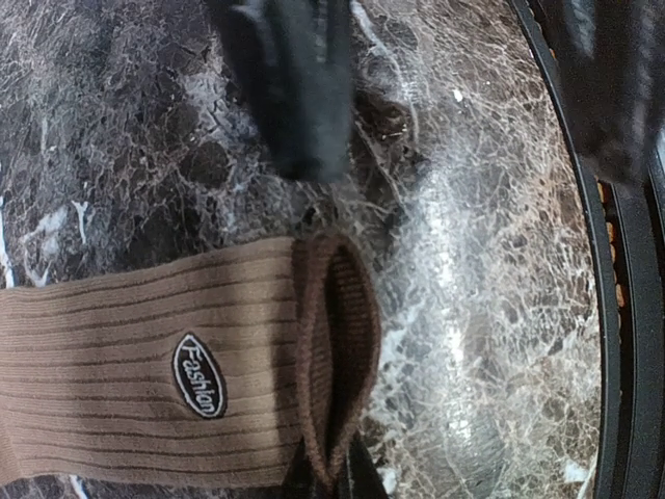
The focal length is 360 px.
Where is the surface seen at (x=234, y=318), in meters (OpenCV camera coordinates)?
(-0.026, 0.020, 0.100)

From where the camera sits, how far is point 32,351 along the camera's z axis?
0.10m

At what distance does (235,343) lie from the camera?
0.10m

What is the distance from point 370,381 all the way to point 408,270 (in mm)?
34

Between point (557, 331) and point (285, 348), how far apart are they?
89 millimetres

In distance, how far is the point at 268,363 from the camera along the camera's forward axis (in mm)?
99

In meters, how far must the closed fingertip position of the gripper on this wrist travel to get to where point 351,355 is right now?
0.03

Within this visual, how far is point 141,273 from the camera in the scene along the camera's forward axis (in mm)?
103

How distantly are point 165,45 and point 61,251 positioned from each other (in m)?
0.09

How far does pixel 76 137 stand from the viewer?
0.364ft

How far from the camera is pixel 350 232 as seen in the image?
104mm

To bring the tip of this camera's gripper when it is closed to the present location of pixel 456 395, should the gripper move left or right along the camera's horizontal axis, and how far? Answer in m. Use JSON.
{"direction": "right", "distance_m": 0.038}

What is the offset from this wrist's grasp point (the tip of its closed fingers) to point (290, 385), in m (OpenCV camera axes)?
(-0.012, -0.015, 0.005)

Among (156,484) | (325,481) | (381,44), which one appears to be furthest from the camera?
(381,44)

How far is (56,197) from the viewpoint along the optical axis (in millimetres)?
108

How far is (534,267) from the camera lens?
0.335ft

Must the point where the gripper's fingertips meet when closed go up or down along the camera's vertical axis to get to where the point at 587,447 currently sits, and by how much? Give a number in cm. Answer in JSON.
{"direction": "down", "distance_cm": 1.9}

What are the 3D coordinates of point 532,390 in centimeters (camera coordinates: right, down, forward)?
(6.8, 4.5, 9.7)

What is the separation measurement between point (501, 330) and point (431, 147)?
0.06m

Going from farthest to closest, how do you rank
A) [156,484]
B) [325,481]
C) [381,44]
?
[381,44]
[156,484]
[325,481]

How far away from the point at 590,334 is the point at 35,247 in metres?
0.21

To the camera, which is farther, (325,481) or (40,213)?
(40,213)

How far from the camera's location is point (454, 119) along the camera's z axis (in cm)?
10.9

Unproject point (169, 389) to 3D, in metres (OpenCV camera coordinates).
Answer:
(-0.047, 0.043, 0.097)

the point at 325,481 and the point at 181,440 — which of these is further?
the point at 181,440

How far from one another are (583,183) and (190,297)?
0.463ft
